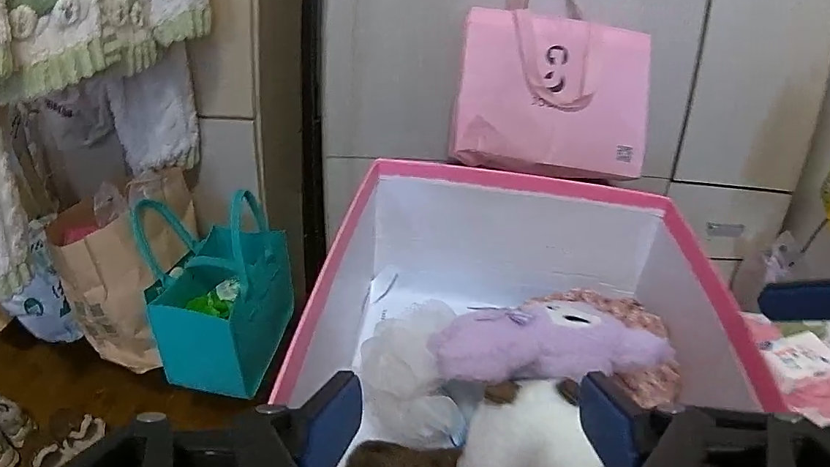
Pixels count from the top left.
To get to the pink tote bag near (553, 95), does the purple plush need to travel up or down in the frame?
Up
With respect to the purple plush, where is the pink tote bag near (553, 95) in depth from the camera: closer or farther?
Farther
Would the purple plush have to shift to the right or to the left to be centred horizontally in the shot?
Left
